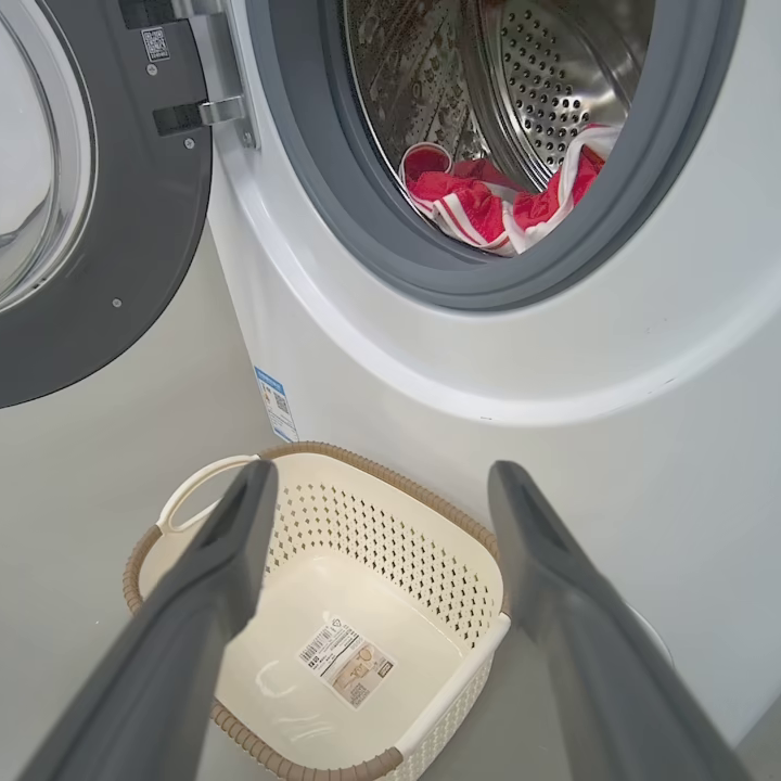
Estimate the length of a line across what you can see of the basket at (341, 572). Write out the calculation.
Physical size ≈ 22.4 cm
Endpoints: (228, 735), (406, 480)
Size in the image = sqrt((406 - 228)^2 + (735 - 480)^2) = 311 px
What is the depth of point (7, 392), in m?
0.451
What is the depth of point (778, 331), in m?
0.204
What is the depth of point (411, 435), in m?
0.448
